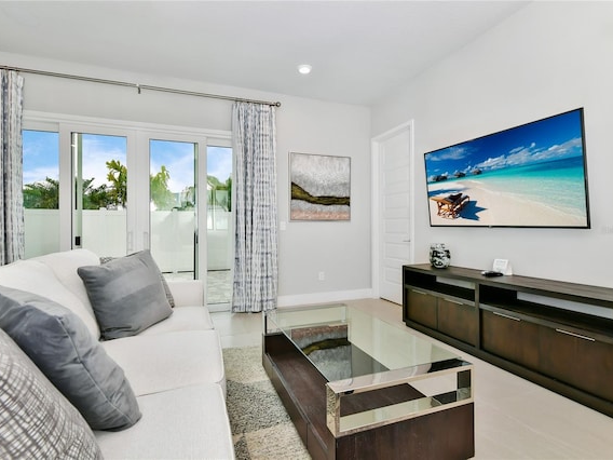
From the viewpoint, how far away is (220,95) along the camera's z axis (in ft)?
12.8

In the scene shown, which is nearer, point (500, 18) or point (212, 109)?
point (500, 18)

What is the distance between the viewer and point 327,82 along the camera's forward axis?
389 cm

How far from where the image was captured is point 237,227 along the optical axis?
12.7 feet

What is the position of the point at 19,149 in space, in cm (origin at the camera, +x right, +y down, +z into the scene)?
(-284, -80, 303)

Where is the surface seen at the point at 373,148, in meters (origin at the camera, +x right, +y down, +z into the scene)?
(0.97, -1.18, 4.63)

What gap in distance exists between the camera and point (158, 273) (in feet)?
7.24

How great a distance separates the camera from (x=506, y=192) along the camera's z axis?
2.73m

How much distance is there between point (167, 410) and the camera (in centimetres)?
106

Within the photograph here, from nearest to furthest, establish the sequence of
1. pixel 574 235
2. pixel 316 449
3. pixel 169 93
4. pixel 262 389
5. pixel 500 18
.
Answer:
pixel 316 449 → pixel 262 389 → pixel 574 235 → pixel 500 18 → pixel 169 93

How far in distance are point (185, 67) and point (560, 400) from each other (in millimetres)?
4314

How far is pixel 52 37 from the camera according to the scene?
285 cm

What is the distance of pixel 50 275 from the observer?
60.0 inches

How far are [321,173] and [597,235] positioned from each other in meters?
2.93

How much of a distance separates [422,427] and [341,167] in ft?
11.9

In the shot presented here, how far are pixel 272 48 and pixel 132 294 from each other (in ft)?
8.60

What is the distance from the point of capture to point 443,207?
339 centimetres

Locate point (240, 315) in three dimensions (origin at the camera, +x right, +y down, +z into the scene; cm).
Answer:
(-81, 104, 382)

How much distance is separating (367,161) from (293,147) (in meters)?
1.16

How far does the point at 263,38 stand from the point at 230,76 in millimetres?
879

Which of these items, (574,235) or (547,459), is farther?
(574,235)

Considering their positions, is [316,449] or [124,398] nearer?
[124,398]

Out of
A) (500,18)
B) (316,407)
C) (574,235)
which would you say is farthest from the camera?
(500,18)
